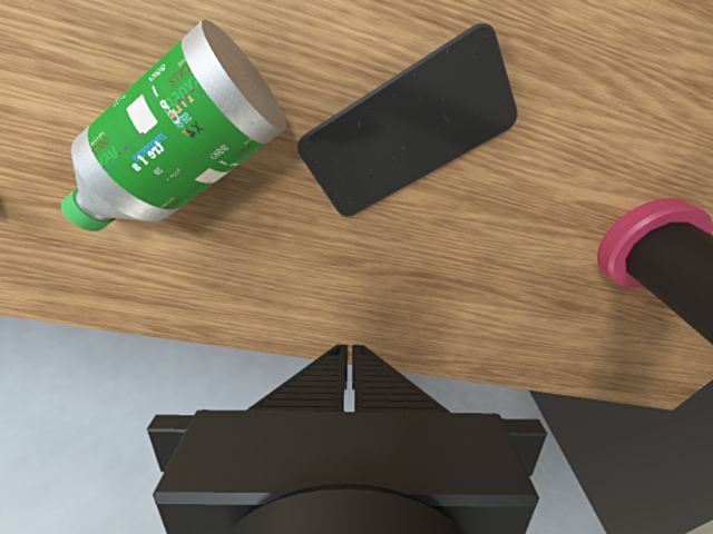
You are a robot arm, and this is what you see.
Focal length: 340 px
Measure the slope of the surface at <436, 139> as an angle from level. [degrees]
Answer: 0
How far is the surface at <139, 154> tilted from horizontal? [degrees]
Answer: 7
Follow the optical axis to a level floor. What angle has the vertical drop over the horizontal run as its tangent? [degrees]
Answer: 56
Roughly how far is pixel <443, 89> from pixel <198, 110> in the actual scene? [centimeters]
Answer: 16.2
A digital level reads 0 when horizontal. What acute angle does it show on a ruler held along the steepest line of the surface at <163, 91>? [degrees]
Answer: 34
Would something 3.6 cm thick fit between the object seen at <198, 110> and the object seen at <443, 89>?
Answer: No.
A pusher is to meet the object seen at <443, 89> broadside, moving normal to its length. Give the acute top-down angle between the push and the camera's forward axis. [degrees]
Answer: 30
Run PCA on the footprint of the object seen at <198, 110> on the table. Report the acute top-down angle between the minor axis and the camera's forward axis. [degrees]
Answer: 33
